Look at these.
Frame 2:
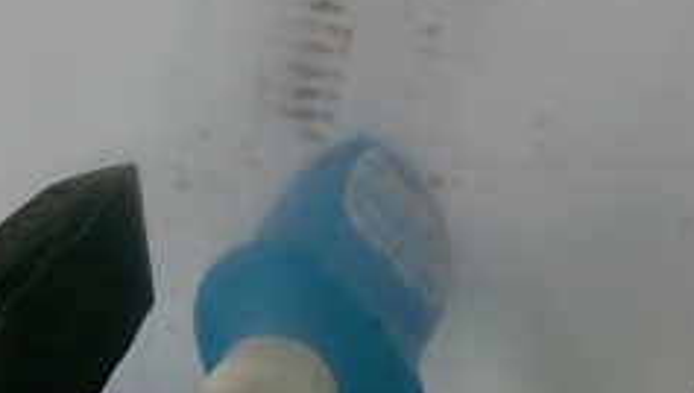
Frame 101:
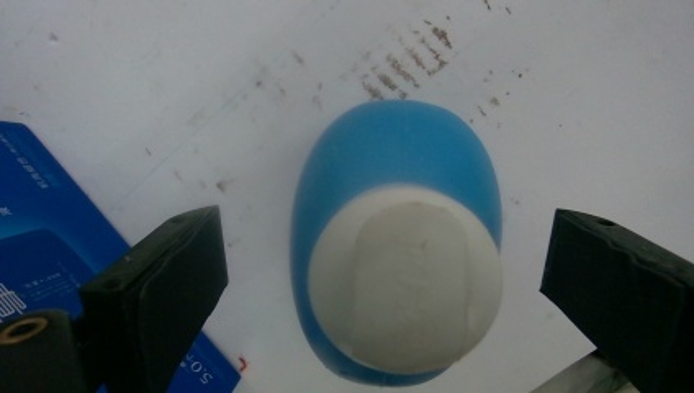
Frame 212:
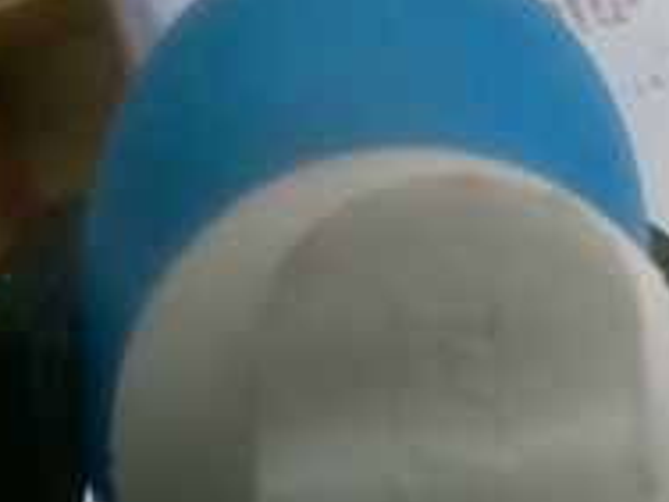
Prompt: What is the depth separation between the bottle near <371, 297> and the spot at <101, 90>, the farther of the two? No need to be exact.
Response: 359 mm

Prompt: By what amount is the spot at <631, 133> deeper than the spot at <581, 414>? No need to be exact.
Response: 401 mm

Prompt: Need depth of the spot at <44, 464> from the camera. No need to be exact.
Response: 74 mm

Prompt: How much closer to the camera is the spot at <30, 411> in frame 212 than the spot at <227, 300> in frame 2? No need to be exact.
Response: 105 mm

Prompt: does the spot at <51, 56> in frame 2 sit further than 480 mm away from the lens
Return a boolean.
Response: false

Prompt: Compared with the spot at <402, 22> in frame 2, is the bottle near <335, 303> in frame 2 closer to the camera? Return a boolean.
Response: true

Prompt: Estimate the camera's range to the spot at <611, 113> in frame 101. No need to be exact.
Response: 229 mm

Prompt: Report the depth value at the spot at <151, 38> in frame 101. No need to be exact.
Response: 242 mm

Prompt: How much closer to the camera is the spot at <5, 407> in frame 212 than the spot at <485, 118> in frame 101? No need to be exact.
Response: 162 mm

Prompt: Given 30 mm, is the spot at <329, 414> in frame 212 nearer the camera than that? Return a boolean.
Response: false

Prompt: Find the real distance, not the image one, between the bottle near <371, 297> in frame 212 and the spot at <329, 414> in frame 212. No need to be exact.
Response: 9 mm

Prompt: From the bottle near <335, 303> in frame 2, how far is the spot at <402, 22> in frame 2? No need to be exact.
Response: 176 mm

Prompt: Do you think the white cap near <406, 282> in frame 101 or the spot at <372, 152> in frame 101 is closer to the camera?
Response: the white cap near <406, 282> in frame 101

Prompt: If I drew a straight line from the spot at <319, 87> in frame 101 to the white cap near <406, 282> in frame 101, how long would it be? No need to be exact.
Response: 208 mm

